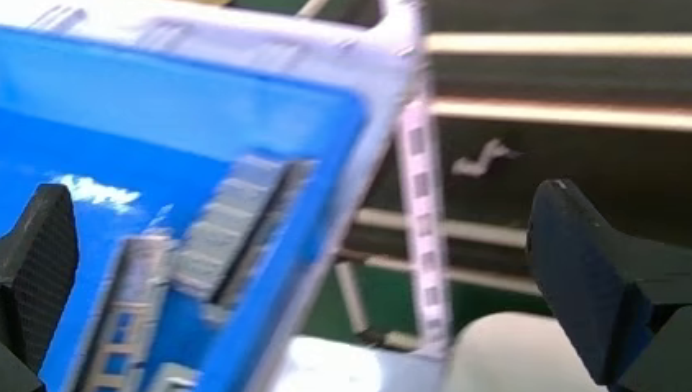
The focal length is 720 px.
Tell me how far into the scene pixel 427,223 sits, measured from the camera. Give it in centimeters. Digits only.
69

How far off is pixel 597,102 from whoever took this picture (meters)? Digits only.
1.05

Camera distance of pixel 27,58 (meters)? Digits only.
0.50

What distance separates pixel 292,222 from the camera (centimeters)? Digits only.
35

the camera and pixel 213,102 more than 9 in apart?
yes

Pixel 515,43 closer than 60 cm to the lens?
no

